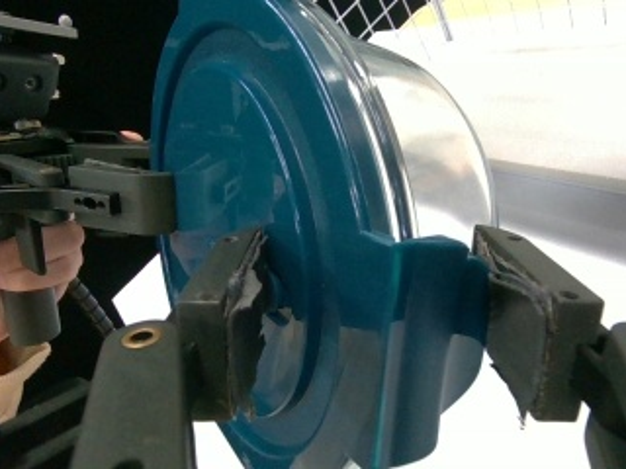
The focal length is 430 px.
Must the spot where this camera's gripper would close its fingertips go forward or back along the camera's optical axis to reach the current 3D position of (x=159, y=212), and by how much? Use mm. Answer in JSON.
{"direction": "forward", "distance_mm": 56}

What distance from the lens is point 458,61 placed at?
40.8cm

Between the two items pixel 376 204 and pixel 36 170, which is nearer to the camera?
pixel 376 204

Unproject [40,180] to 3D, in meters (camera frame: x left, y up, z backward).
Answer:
(0.102, 0.020, -0.163)

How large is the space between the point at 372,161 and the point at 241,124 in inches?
1.82

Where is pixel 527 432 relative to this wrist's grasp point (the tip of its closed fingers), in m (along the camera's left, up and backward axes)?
(-0.089, -0.089, -0.087)

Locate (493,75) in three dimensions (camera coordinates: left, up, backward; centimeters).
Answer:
(-15.9, 14.0, -36.4)

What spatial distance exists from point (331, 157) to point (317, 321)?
3.4 cm

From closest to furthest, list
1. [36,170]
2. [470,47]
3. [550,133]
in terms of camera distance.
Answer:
[36,170], [550,133], [470,47]

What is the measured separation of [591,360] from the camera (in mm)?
64

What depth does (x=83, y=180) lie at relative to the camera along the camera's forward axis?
0.167 metres

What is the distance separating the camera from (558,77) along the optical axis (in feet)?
1.044

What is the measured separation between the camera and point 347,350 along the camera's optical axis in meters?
0.083

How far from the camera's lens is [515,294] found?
0.075 m

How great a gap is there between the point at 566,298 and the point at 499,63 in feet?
1.206

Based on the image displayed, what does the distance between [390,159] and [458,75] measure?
0.363m

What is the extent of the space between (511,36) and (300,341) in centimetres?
40.8

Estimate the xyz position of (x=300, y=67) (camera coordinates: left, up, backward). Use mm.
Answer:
(2, 34, -86)

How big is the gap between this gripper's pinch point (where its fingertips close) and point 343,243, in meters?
0.033

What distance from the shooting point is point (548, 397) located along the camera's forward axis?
0.068 meters

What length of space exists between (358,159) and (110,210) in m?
0.117

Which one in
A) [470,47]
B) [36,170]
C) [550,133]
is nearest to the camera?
[36,170]

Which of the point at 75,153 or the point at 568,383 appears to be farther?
the point at 75,153

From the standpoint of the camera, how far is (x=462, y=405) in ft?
0.734

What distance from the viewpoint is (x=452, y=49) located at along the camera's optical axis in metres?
0.428

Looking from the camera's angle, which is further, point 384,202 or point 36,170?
point 36,170

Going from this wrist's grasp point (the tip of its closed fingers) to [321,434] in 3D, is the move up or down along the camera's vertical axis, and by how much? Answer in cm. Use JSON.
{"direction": "down", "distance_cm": 3.9}
